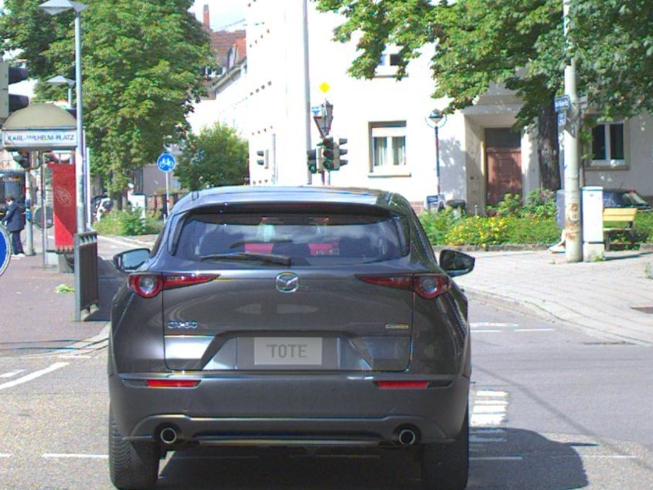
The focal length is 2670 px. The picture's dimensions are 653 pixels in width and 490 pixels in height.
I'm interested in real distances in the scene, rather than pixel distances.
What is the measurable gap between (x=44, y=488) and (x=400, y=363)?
84.5 inches

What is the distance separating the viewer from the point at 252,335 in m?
12.4

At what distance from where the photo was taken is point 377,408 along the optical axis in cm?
1230

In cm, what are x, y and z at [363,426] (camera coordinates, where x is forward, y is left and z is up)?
(1238, -17, -84)

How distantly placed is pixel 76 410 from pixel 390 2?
5600 centimetres

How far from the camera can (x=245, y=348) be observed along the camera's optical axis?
12.3 m

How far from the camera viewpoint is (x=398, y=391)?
12.4 metres

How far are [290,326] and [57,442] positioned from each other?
3828mm

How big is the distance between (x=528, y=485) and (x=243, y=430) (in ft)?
6.41

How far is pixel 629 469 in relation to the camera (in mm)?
14492

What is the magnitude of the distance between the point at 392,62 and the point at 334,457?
61.9 meters

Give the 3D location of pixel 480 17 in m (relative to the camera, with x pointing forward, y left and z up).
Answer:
(72.27, -4.15, 6.10)

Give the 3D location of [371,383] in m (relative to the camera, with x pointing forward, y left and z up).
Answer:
(12.28, -0.21, -0.63)

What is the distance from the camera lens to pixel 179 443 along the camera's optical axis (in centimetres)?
1249

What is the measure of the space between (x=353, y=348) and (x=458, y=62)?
6359cm

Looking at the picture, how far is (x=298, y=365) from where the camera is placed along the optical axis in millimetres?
12390

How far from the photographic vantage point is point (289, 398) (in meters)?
12.3

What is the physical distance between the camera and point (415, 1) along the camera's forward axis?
73.0 meters
